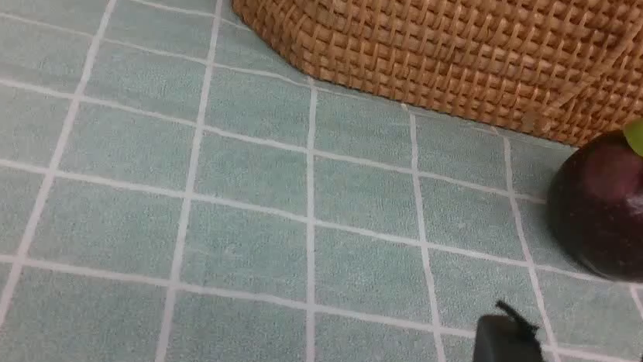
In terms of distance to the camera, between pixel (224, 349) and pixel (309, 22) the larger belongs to pixel (309, 22).
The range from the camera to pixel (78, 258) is 22.9 cm.
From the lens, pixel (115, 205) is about 25.0 cm away.
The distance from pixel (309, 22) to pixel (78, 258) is 15.1 cm.
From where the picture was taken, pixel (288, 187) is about 28.6 cm away.
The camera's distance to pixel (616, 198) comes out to 27.6 cm.
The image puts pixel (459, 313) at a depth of 26.8 cm.
